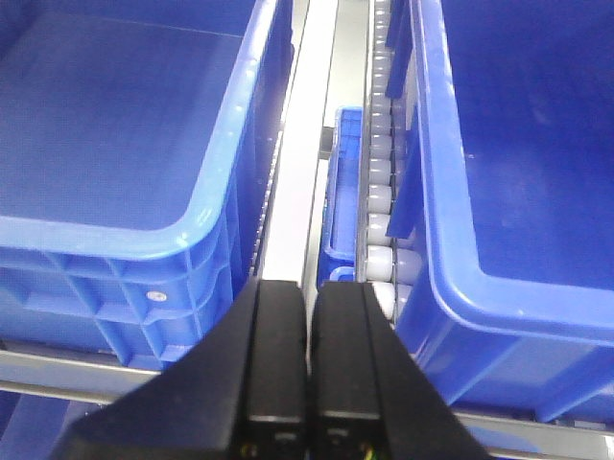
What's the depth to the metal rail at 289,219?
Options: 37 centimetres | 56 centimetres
37 centimetres
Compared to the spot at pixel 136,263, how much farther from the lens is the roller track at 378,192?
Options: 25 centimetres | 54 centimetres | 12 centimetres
25 centimetres
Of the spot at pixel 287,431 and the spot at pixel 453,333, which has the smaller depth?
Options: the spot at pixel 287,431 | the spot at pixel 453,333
the spot at pixel 287,431
